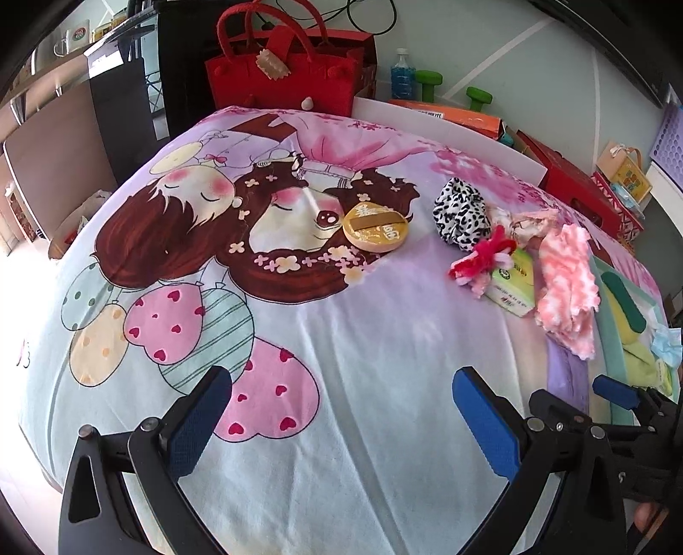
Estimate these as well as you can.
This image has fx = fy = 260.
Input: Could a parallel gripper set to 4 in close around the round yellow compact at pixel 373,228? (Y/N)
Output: Y.
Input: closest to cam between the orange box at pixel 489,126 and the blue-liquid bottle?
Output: The orange box.
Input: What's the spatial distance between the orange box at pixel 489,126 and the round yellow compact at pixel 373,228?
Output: 15.2 in.
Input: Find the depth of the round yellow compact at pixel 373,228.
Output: 7.6 in.
